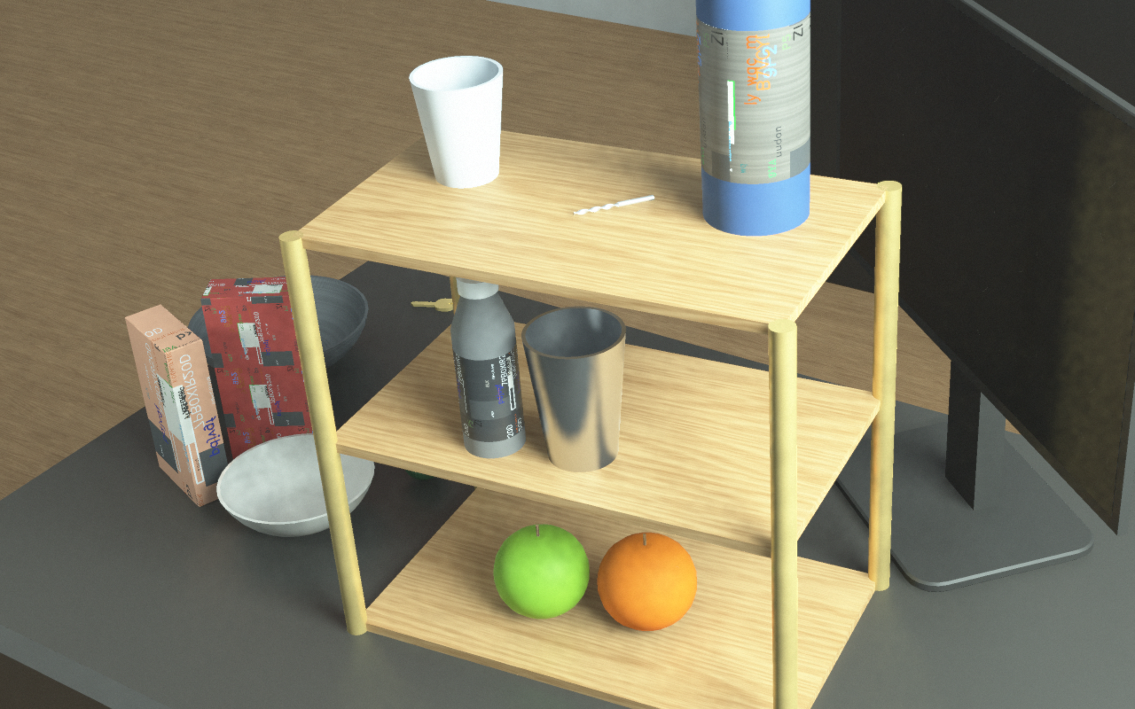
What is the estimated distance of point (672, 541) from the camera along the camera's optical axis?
139.2 centimetres

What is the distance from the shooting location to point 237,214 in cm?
423.6

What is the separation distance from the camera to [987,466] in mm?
1489

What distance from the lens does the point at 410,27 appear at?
5282mm

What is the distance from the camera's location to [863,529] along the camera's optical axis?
151.4 centimetres

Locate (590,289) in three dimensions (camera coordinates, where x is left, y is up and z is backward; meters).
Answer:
(-0.016, 0.043, -1.158)

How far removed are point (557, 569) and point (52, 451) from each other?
2.220 metres

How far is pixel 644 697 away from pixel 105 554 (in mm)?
531

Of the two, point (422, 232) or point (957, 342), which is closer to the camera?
point (422, 232)

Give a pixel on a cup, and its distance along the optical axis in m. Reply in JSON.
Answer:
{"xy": [577, 384], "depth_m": 1.239}

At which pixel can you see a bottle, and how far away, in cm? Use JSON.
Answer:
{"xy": [487, 371], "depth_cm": 127.4}

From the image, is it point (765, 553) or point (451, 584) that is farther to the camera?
point (451, 584)

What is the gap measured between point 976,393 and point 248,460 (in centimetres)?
66.2

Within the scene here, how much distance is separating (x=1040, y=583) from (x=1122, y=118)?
459 millimetres

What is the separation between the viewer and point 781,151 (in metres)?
1.177

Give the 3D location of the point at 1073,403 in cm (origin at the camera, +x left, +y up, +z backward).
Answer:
(-37.1, -3.6, -127.3)

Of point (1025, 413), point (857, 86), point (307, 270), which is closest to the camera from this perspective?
point (307, 270)

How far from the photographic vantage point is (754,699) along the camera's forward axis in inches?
52.22

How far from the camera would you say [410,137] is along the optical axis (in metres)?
4.562
